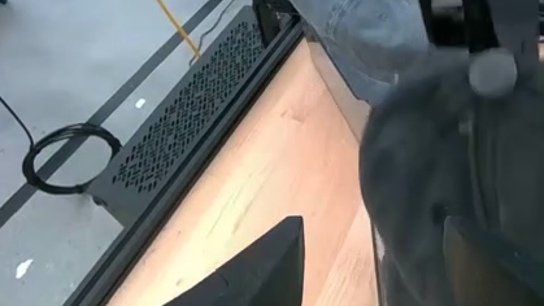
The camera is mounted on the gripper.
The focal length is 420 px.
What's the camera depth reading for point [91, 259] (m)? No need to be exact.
1.4 meters
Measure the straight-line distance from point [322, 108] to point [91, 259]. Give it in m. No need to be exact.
1.2 meters
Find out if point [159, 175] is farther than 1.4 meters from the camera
nope
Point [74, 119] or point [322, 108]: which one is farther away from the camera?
point [74, 119]
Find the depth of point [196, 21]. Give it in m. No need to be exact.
2.1 meters
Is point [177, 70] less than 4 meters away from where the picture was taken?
yep
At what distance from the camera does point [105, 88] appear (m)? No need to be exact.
1.9 meters
